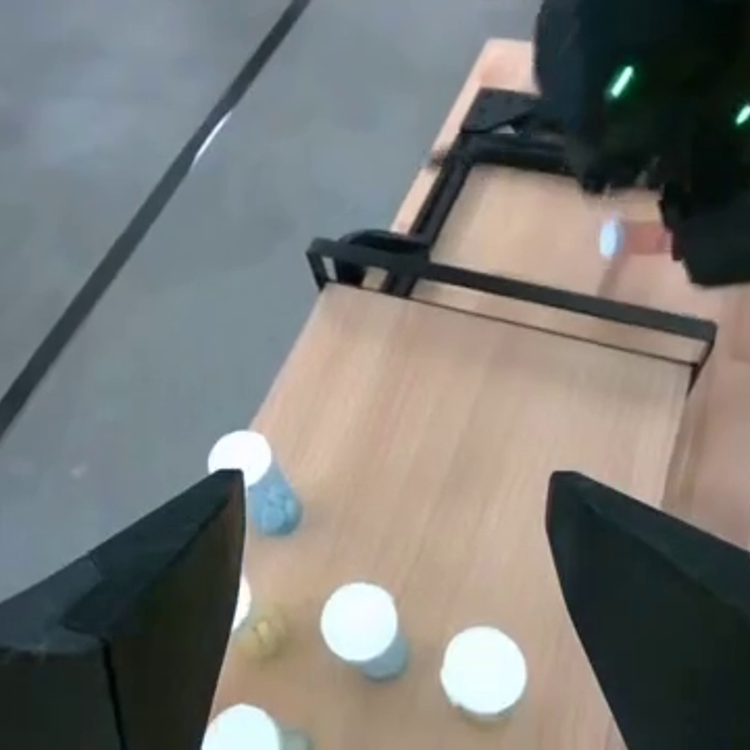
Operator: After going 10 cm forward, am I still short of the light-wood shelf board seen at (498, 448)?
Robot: yes
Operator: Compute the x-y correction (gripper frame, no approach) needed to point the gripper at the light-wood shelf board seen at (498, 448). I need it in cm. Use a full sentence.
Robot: It's 6.5 cm right and 8.3 cm down in the gripper's frame.
